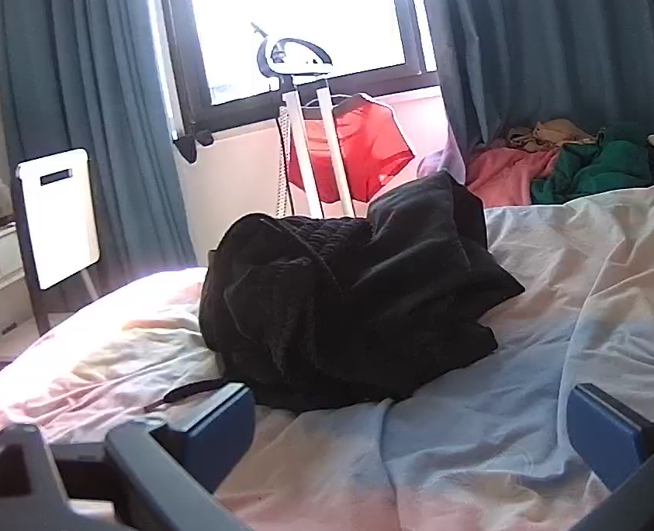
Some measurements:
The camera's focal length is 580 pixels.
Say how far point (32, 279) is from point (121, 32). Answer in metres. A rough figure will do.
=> Approximately 1.03 metres.
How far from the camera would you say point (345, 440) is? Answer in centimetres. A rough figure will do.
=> Somewhere near 43 centimetres.
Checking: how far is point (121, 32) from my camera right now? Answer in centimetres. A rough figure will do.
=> It's roughly 198 centimetres from the lens.
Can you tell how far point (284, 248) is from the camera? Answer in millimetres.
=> Roughly 546 millimetres from the viewpoint.
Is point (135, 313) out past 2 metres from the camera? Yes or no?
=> no
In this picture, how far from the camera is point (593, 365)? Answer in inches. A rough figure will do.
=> It's about 17 inches away.
